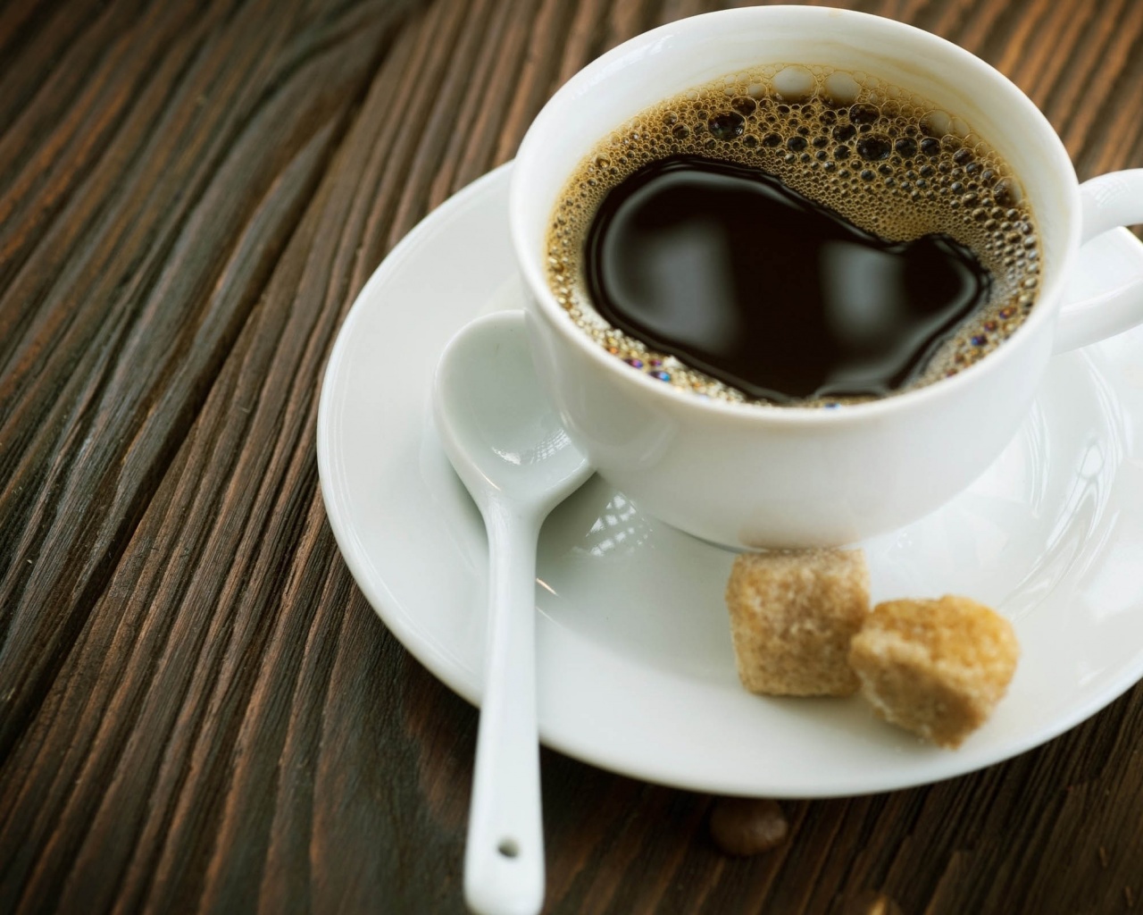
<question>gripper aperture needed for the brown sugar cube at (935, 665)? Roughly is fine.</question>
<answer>2 centimetres</answer>
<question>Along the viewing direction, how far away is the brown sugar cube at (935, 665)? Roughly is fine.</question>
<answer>22 centimetres</answer>
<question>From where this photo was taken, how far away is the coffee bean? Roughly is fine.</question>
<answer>23 centimetres</answer>
